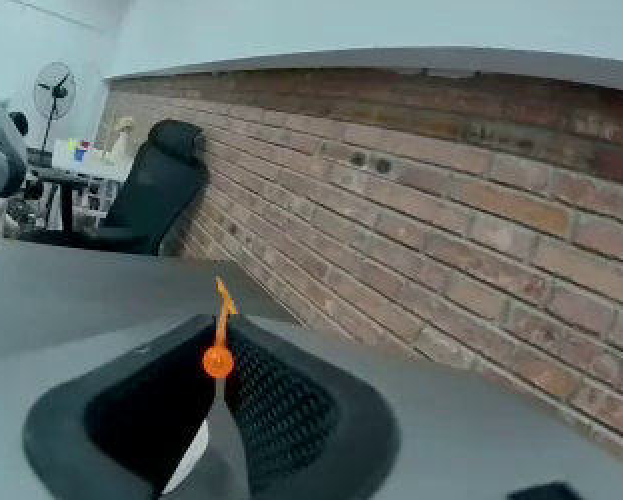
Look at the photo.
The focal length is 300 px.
**Question:** Nearer to camera: the surface at x=204, y=139, or the surface at x=114, y=135?
**Answer:** the surface at x=204, y=139

**Question:** Nearer to camera: the surface at x=154, y=73, or the surface at x=44, y=319?
**Answer:** the surface at x=44, y=319

**Question:** Nearer to camera: the surface at x=138, y=59, or the surface at x=230, y=25?
**Answer:** the surface at x=230, y=25

**Question:** Let me know the depth of the surface at x=224, y=17. Give it in centimeters. Round it.
**Answer:** approx. 94 cm

**Question:** What is the Euclidean distance between the surface at x=154, y=73 and the surface at x=44, y=319? Give it in centimeters. Round it.
**Answer:** approx. 181 cm

